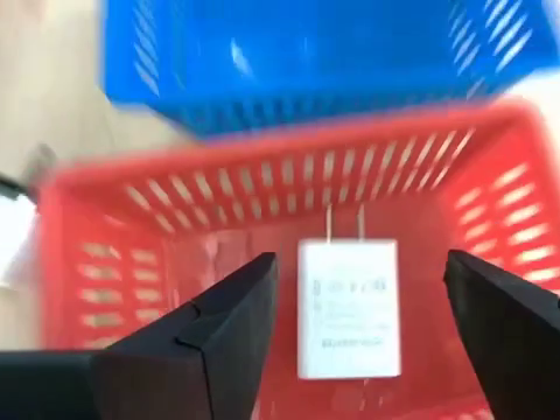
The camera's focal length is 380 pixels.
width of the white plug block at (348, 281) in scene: 3.5 centimetres
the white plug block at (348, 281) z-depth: 13.9 centimetres
